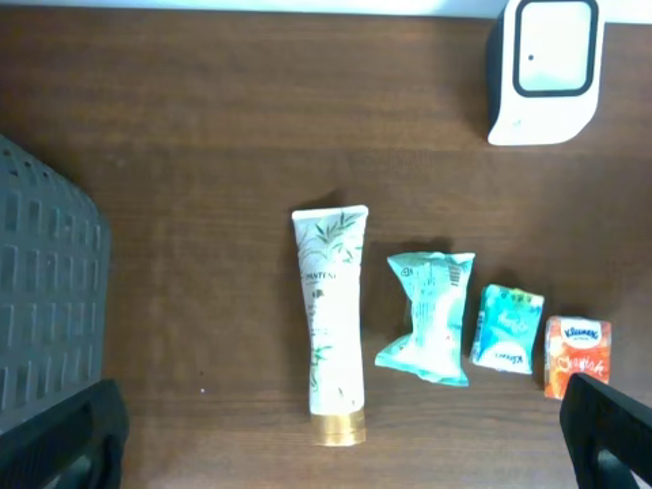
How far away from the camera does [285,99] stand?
463 mm

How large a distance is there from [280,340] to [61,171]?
28.1 cm

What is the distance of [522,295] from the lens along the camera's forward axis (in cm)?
40.0

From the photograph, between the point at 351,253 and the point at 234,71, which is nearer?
the point at 351,253

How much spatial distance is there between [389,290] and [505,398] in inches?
6.07

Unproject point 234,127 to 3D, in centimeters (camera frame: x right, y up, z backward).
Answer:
(-9.4, 12.1, -46.1)

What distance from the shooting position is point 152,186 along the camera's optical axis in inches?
17.91

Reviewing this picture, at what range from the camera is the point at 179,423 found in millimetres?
425

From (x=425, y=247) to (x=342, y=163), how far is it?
120mm

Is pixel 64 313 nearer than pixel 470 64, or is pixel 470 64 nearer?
pixel 64 313

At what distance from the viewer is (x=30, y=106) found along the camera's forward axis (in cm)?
46.9

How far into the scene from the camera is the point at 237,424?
423mm

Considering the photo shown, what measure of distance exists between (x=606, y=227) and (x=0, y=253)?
51.2cm

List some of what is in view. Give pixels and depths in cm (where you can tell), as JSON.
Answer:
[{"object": "small teal-and-white sachet", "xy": [508, 330], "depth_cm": 39.2}, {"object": "teal crumpled pouch", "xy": [428, 333], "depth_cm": 37.9}, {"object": "gold cap", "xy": [338, 429], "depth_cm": 37.7}, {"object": "orange-and-white tissue pack", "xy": [577, 356], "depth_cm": 39.6}, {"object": "dark window", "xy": [546, 65]}]

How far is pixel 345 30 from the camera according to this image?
47.0 cm

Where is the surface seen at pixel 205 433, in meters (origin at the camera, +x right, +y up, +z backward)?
(-0.114, -0.180, -0.423)

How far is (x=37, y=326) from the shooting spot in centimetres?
32.3

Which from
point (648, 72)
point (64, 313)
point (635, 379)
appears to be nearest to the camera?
point (64, 313)
